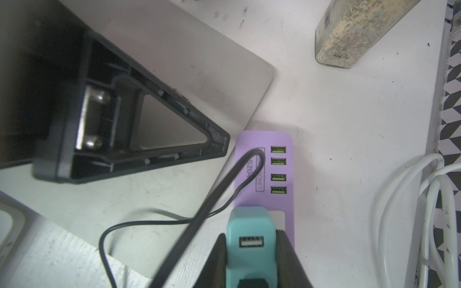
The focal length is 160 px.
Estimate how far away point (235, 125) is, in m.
0.168
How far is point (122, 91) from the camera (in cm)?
8.8
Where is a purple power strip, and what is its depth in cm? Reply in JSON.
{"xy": [255, 195], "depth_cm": 12.9}
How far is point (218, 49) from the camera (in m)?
0.187
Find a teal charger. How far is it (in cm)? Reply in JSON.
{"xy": [250, 237], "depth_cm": 8.1}
